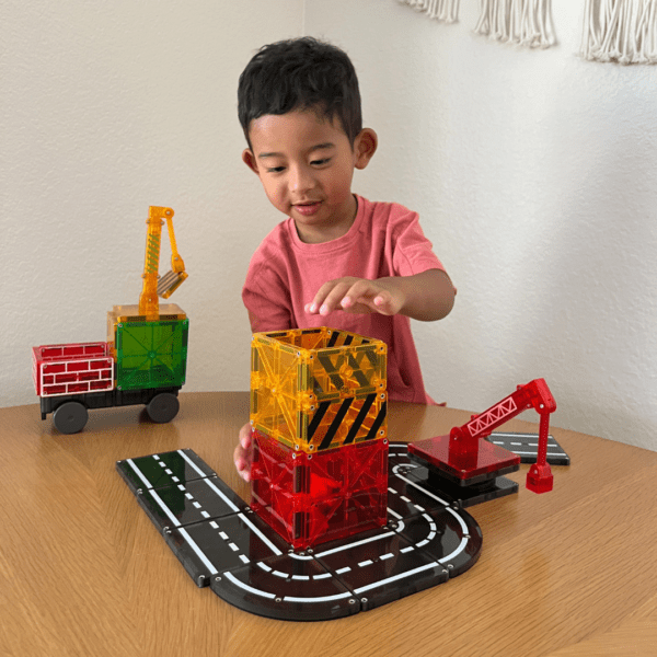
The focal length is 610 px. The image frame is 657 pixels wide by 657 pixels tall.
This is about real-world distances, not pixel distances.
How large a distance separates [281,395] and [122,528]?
0.64 feet

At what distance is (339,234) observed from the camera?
2.93 feet

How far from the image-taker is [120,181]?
113 centimetres

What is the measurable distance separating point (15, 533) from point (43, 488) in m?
0.10

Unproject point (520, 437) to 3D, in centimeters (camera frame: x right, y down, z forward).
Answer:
(24, 14, 78)

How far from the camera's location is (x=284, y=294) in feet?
3.09

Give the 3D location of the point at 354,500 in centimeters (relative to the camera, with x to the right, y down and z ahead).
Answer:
(2, 15, 54)

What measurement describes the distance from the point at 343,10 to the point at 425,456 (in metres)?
1.01

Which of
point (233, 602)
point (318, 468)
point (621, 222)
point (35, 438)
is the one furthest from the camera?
point (621, 222)

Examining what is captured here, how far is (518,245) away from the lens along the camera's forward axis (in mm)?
1068

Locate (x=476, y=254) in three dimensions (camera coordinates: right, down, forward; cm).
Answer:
(28, -14, 113)

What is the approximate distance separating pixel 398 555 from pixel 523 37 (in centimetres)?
86

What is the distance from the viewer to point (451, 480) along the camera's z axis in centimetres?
61

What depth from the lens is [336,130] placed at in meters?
0.72

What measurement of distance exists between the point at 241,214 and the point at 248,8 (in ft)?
1.36

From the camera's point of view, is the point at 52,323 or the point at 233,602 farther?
the point at 52,323

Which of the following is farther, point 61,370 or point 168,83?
point 168,83

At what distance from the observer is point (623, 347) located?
3.14ft

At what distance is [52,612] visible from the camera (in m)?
0.43

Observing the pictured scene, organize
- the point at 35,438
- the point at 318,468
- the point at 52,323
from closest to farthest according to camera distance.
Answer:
the point at 318,468
the point at 35,438
the point at 52,323

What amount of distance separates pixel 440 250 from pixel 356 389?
0.73 metres

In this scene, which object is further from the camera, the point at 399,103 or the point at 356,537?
the point at 399,103

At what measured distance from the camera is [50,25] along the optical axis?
1.01 meters
